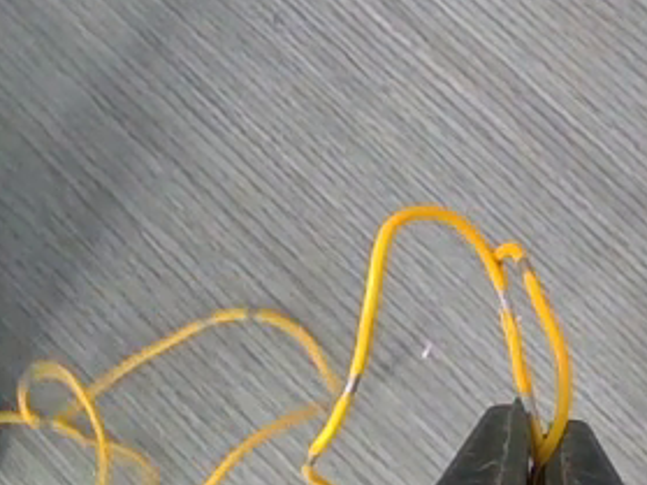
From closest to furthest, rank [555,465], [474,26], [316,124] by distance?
[555,465] → [474,26] → [316,124]

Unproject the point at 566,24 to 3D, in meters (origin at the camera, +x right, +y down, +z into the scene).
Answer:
(0.052, -0.047, 0.214)

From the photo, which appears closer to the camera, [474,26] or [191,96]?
[474,26]

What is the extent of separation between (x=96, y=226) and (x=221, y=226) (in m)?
0.037

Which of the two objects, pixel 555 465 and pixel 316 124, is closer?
pixel 555 465

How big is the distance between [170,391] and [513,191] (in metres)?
0.105

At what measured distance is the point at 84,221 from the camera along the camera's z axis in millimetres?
278

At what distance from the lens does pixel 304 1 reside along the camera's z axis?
0.801 feet

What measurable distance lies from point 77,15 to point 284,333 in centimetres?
9.6

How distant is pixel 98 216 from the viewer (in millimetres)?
276

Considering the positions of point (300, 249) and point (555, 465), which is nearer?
point (555, 465)

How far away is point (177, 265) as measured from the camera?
0.265 meters

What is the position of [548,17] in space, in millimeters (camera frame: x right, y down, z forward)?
(49, -49, 216)

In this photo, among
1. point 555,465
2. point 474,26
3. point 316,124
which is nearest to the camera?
point 555,465

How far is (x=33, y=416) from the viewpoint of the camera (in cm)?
29.0

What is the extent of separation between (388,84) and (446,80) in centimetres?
1.4

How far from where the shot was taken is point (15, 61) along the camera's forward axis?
0.935ft

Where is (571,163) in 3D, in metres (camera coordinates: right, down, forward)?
(0.054, -0.017, 0.215)

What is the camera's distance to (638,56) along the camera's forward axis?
0.207 meters

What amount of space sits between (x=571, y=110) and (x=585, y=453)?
0.112 m

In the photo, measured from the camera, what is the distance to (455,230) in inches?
9.01

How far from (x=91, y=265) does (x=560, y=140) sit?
12.8cm

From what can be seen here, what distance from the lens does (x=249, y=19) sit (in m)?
0.251
